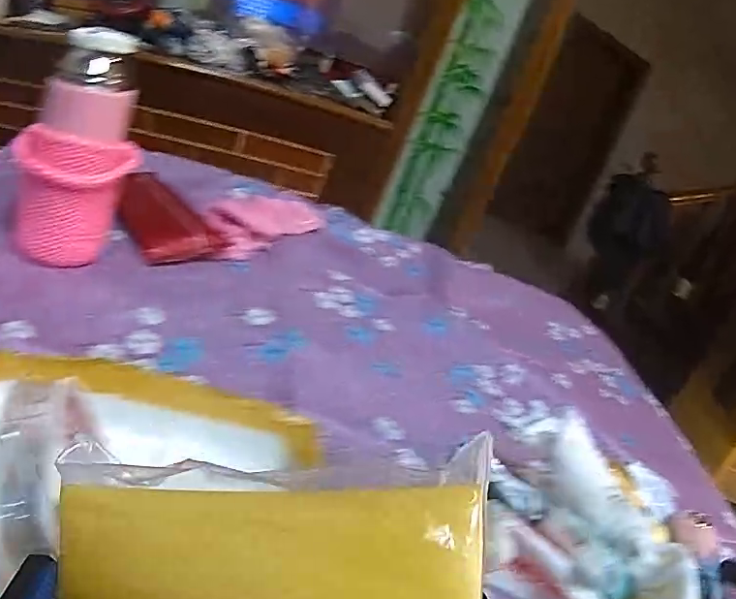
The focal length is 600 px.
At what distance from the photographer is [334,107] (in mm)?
1255

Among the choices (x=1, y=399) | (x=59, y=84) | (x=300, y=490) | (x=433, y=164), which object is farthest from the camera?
(x=433, y=164)

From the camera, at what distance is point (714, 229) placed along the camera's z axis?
11.146ft

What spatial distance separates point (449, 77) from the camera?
1.426 meters

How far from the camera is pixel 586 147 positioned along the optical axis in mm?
4858

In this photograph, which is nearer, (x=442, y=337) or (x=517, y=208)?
(x=442, y=337)

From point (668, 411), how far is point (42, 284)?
2594 millimetres

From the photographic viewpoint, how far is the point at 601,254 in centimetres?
346.9

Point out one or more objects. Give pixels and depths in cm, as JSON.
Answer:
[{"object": "pink cloth", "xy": [261, 221], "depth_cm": 59.1}, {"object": "purple flowered tablecloth", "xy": [252, 337], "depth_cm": 44.8}, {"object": "red wallet", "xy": [165, 221], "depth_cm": 51.9}, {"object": "bottle", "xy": [90, 110], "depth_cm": 38.1}, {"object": "yellow sponge pack", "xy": [271, 560], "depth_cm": 8.6}]

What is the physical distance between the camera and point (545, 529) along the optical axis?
1.059 feet

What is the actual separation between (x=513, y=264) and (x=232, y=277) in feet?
12.482

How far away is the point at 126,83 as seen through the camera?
40.1 centimetres

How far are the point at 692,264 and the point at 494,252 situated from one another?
141.1 cm

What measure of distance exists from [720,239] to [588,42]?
208.4 cm

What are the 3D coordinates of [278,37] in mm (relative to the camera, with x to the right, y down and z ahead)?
(-170, -589, 1228)

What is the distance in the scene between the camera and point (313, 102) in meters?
1.234

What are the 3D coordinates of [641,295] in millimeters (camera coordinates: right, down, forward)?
(1668, -87, 3349)

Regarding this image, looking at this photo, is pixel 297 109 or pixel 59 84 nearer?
pixel 59 84
